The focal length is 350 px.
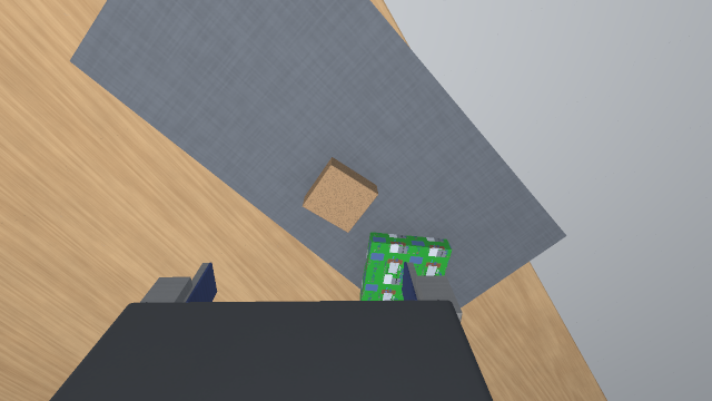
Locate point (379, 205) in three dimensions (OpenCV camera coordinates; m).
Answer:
(0.036, 0.008, 0.525)

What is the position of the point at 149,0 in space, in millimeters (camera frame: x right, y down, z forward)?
(-238, -230, 400)

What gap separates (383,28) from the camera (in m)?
0.42

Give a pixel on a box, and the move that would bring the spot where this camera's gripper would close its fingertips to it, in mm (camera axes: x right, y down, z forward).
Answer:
(340, 195), offset (2, -45, 306)

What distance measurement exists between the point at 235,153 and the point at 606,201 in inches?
54.78

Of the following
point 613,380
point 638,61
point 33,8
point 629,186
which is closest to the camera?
point 33,8

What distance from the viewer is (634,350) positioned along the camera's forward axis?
1.68 metres

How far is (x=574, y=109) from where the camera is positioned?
1.15 metres

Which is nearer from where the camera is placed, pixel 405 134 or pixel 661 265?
pixel 405 134

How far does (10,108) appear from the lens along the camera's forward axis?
451 millimetres

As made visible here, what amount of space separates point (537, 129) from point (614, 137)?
0.28 metres

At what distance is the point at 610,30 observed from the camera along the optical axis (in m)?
1.05

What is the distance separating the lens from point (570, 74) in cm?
110.3

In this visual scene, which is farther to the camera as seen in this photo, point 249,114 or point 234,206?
point 234,206

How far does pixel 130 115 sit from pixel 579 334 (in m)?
1.93

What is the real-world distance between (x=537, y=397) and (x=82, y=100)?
968 mm

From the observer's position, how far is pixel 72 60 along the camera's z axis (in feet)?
1.40

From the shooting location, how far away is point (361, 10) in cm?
41.0
